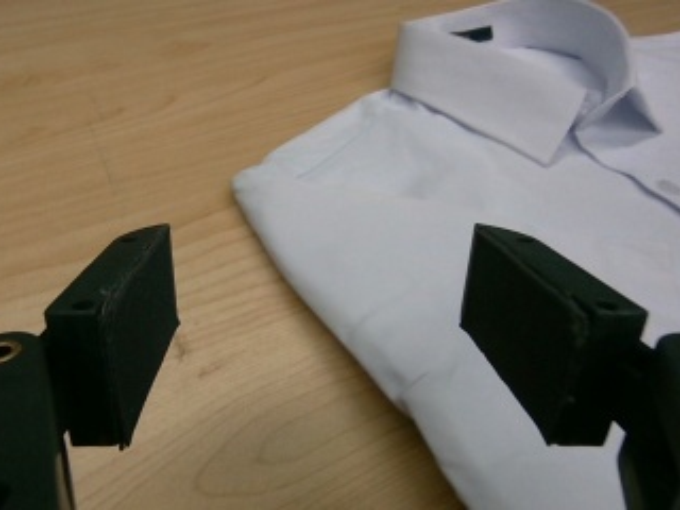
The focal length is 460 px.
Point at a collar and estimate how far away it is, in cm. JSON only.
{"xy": [515, 100], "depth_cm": 25.6}
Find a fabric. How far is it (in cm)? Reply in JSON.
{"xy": [545, 132], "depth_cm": 25.1}
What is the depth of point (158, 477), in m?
0.15
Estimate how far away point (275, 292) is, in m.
0.20
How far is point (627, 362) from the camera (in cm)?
7.1
